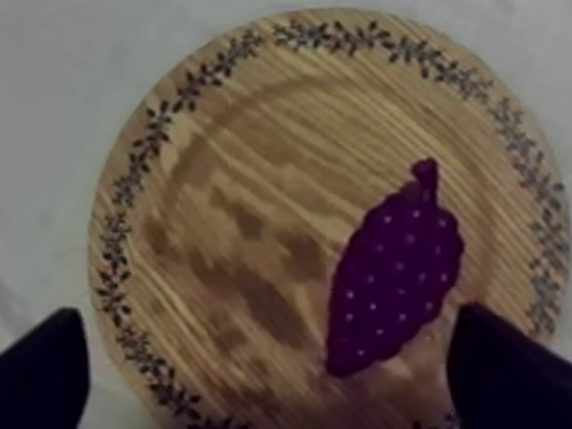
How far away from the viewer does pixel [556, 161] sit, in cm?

Around 36.2 cm.

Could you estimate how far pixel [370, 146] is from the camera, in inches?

Pixel [370, 146] sits about 15.5 in away.

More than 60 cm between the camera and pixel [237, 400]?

Nope.

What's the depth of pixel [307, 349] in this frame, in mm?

382 mm or so.

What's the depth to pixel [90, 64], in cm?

Estimated at 44.6 cm.

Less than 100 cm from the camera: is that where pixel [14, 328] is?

Yep.

